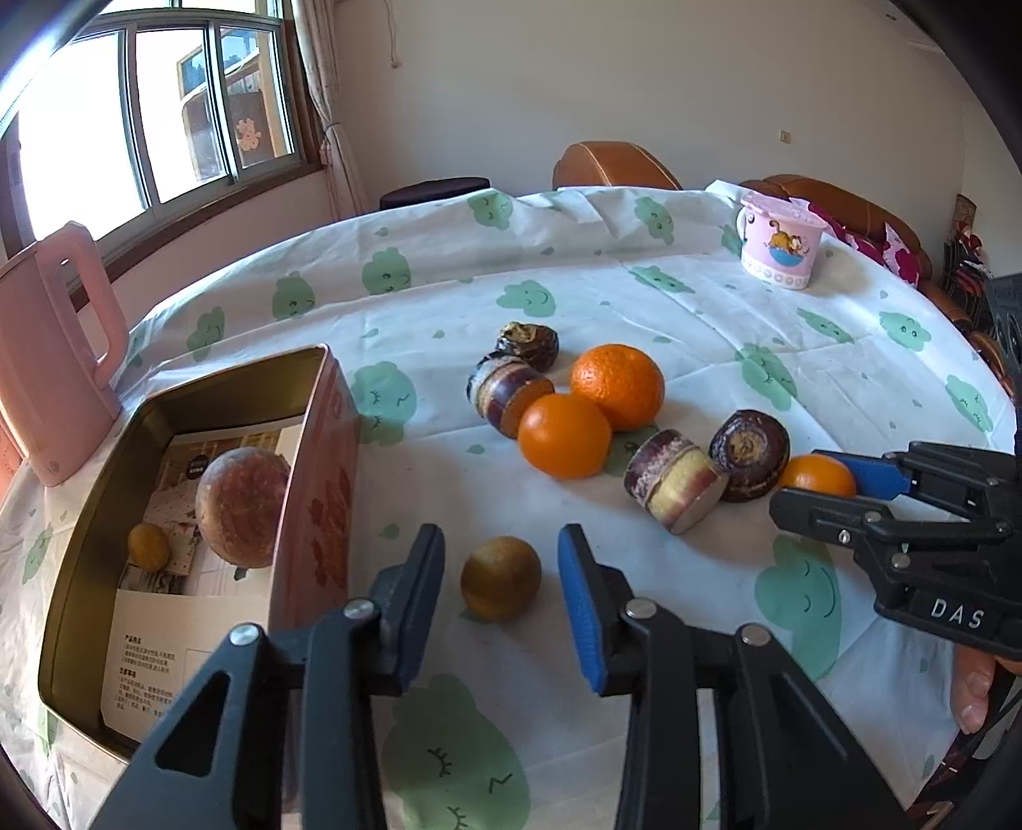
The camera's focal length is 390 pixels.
1. If the robot picked up the dark wrinkled fruit at (527, 337) and carried it over to the small brown-yellow round fruit at (502, 578), would it move up or down in the image?
down
2. Along the camera's depth axis, is the dark wrinkled fruit at (527, 337) closer or farther than the small brown-yellow round fruit at (502, 578)?
farther
3. Does the small brown-yellow round fruit at (502, 578) come in narrower than 3.8 centimetres? Return a boolean.
true
